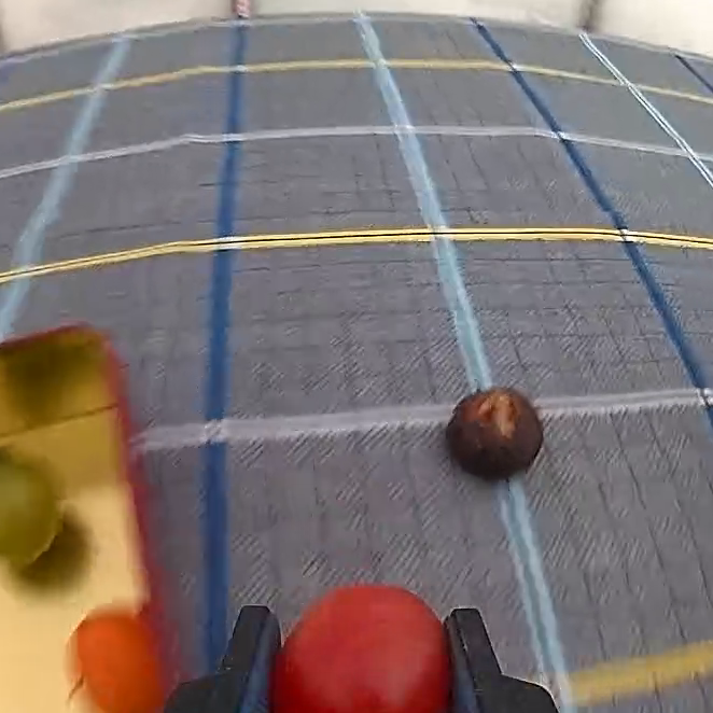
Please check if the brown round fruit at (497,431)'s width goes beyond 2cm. yes
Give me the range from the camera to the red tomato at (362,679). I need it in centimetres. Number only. 9.9
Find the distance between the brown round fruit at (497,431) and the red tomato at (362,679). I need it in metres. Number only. 0.141
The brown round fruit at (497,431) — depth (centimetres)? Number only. 22.5
